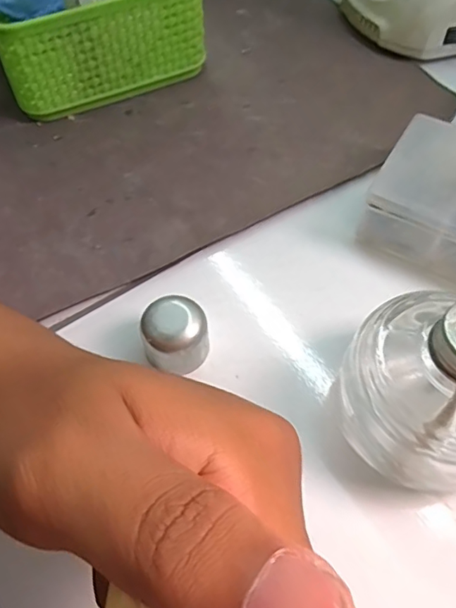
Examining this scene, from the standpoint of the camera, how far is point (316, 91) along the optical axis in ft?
1.092

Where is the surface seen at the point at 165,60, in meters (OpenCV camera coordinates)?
(-0.041, -0.156, 0.324)

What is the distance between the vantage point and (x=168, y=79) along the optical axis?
336mm

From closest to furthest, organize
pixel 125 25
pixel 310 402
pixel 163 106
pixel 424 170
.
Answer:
1. pixel 310 402
2. pixel 424 170
3. pixel 125 25
4. pixel 163 106

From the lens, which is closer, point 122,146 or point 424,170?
point 424,170

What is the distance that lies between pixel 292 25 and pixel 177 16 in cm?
11.0

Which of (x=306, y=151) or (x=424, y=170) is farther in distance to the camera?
(x=306, y=151)

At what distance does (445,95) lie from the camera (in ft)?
1.100

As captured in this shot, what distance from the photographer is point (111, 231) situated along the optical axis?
0.917 ft

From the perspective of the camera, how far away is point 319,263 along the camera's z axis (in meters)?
0.273

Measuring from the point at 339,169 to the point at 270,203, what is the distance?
0.048 m

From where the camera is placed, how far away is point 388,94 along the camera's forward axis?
336 mm

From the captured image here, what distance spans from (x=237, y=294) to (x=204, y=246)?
34 mm

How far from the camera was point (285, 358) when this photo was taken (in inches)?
9.55

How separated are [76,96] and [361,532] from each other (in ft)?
0.944

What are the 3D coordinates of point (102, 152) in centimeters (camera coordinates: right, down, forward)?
(-7.8, -9.4, 31.1)

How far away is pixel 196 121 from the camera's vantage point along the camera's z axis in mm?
322

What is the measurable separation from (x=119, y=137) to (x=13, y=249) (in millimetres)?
99

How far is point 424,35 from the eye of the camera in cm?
33.6

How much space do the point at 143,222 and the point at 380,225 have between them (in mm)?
126

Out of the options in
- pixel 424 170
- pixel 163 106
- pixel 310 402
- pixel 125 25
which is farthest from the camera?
pixel 163 106

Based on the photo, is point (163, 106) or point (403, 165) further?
point (163, 106)

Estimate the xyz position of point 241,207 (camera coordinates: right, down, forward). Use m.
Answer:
(0.006, -0.054, 0.284)
